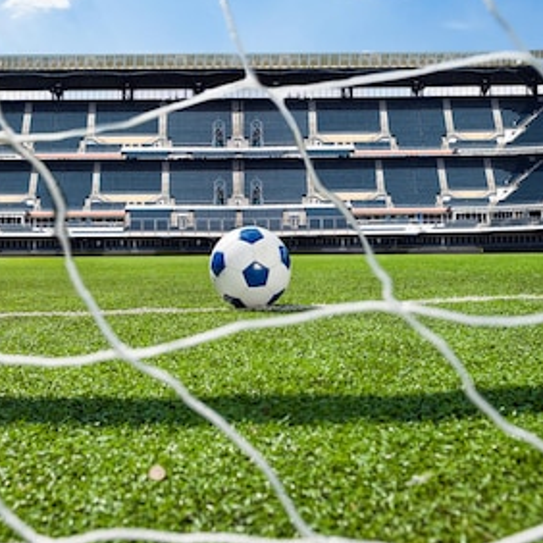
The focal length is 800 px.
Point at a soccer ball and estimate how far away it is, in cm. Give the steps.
Position in the image: (251, 268)
Edges: (243, 226), (257, 309)
Span in pixels = √((257 − 243)² + (309 − 226)²) = 84 px
Physical span ≈ 22.0 cm
Distance = focal length × physical span / span in pixels = 800 × 22.0 / 84 = 209.5 cm
